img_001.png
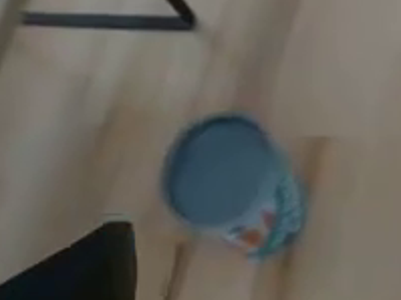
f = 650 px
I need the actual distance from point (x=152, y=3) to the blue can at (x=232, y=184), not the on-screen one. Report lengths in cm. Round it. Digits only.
20
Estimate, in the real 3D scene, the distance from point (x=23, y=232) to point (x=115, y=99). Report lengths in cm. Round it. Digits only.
11
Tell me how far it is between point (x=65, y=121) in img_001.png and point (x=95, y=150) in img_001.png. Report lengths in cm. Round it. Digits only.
4
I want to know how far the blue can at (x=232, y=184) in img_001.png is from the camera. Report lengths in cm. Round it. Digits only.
33
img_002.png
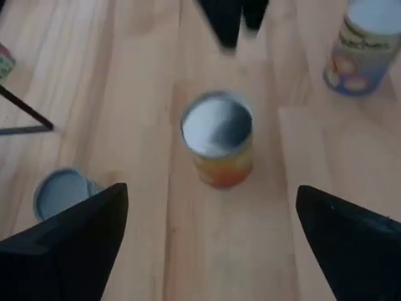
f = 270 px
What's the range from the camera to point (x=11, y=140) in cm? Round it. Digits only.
40
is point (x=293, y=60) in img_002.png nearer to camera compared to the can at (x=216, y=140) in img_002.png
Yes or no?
no
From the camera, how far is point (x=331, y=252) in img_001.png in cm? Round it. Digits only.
35
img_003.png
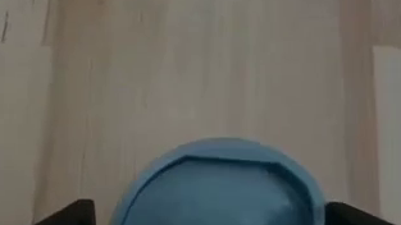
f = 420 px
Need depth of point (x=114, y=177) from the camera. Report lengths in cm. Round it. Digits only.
16
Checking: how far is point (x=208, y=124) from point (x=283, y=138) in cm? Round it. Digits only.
3
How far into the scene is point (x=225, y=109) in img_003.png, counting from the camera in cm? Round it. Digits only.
17
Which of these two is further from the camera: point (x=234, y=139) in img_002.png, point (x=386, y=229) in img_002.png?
point (x=234, y=139) in img_002.png
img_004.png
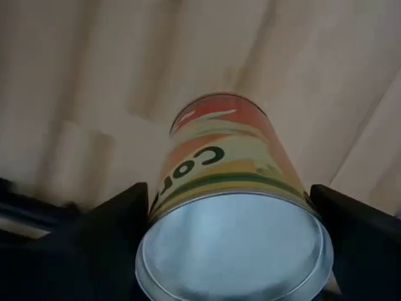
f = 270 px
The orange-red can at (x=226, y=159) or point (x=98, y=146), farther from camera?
point (x=98, y=146)
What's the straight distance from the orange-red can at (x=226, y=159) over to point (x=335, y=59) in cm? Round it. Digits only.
21
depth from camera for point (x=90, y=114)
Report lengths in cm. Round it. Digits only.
27
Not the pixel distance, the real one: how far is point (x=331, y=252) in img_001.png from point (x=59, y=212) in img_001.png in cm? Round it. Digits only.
19
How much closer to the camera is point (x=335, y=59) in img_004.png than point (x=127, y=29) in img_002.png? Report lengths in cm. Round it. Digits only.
21
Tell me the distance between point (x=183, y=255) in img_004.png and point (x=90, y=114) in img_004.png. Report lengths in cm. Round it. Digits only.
21
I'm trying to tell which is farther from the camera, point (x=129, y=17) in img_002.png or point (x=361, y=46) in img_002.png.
point (x=129, y=17) in img_002.png
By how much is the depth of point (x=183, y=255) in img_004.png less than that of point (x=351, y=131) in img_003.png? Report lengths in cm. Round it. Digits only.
8
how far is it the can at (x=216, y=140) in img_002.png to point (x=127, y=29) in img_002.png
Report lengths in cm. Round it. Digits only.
33
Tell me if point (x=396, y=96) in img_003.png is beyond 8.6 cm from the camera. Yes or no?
yes
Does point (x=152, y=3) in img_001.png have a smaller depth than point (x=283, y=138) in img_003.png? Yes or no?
no
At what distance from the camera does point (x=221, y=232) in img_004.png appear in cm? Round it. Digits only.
9
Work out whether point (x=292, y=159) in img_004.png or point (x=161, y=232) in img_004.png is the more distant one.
point (x=292, y=159) in img_004.png
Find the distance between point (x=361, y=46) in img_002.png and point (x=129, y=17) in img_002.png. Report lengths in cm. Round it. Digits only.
37
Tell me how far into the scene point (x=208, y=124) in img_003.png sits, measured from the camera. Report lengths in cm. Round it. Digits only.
17
